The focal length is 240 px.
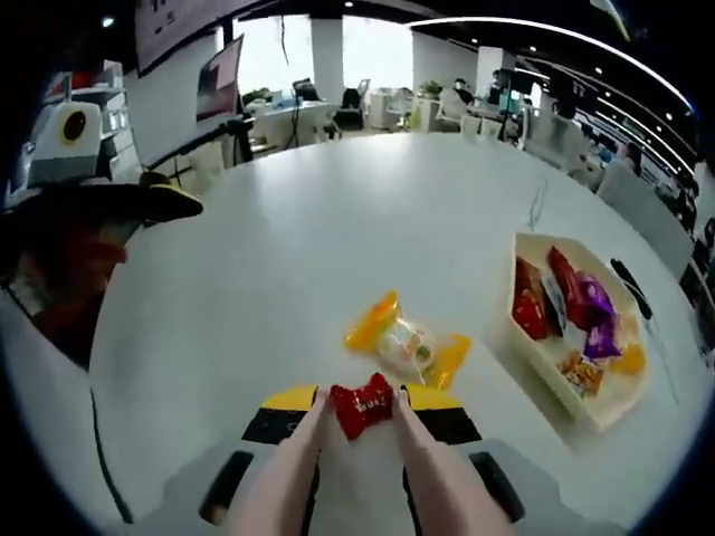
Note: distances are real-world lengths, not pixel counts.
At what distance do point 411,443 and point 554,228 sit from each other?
1.242 ft

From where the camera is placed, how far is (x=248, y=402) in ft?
0.407

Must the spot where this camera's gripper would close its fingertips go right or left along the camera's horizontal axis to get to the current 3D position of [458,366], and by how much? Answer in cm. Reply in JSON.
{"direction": "right", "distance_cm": 5.0}

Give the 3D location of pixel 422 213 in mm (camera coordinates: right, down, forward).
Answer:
(75, -78, 275)

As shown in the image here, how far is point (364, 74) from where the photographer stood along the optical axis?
3.425 m

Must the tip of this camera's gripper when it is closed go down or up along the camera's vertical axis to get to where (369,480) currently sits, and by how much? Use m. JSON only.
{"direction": "down", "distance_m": 0.056}

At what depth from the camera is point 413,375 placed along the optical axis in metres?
0.132

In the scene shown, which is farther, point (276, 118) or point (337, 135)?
point (337, 135)

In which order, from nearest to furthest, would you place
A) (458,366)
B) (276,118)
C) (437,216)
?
1. (458,366)
2. (437,216)
3. (276,118)

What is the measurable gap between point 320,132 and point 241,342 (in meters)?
2.258

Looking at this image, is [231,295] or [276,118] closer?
[231,295]

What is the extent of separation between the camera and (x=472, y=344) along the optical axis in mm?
155

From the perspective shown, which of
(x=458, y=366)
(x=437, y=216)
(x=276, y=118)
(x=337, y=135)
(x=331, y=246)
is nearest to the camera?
(x=458, y=366)

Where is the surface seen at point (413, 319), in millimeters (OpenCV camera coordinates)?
(39, 32, 171)

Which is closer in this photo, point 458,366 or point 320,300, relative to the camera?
point 458,366

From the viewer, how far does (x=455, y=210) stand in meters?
0.284

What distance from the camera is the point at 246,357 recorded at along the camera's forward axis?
5.77 inches

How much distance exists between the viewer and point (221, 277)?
20.1 cm

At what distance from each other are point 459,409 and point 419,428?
2.1cm

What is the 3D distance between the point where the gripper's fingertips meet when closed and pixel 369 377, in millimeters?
16

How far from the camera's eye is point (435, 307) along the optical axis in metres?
0.179

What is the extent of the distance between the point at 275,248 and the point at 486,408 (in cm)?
23.2

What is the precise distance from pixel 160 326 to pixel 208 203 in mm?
241

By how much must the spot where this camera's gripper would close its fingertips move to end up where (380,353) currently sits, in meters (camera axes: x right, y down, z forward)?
(0.001, -0.007, 0.016)

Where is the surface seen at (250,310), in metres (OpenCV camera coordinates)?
(-0.089, 0.027, 0.175)

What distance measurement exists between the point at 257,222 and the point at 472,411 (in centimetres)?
28.9

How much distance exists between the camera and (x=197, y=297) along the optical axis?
183 millimetres
